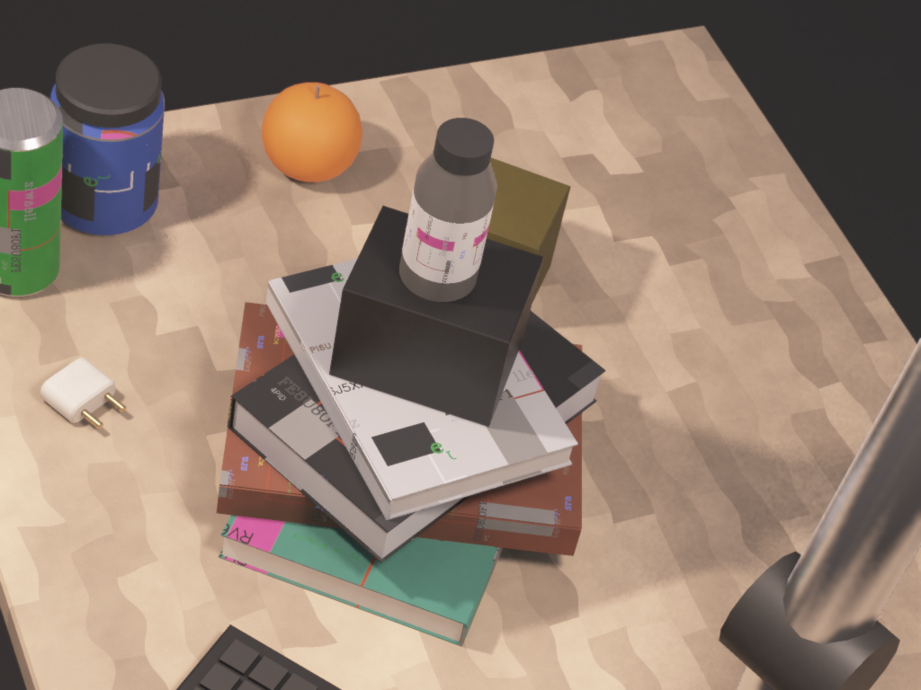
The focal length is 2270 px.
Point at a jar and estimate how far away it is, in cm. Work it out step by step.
Pixel: (110, 137)
Opposite edges: (103, 44), (119, 234)
Apparent span = √((119 - 103)² + (234 - 44)²) = 191 px
Physical span ≈ 12.3 cm
Distance from the camera = focal length × physical span / apparent span = 2270 × 12.3 / 191 = 146.2 cm
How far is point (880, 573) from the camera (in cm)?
104.9
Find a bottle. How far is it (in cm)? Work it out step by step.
Pixel: (450, 213)
Opposite edges: (411, 201), (490, 217)
Apparent span = √((490 - 411)² + (217 - 201)²) = 81 px
Physical span ≈ 4.2 cm
Distance from the camera = focal length × physical span / apparent span = 2270 × 4.2 / 81 = 117.7 cm
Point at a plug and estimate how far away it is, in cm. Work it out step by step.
Pixel: (80, 392)
Opposite edges: (66, 418), (103, 374)
Apparent span = √((103 - 66)² + (418 - 374)²) = 57 px
Physical span ≈ 3.6 cm
Distance from the camera = focal length × physical span / apparent span = 2270 × 3.6 / 57 = 143.4 cm
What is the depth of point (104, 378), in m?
1.36
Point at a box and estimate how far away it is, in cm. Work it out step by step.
Pixel: (430, 335)
Opposite edges: (344, 285), (521, 343)
Apparent span = √((521 - 344)² + (343 - 285)²) = 186 px
Physical span ≈ 10.8 cm
Distance from the camera = focal length × physical span / apparent span = 2270 × 10.8 / 186 = 131.8 cm
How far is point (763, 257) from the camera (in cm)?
153.4
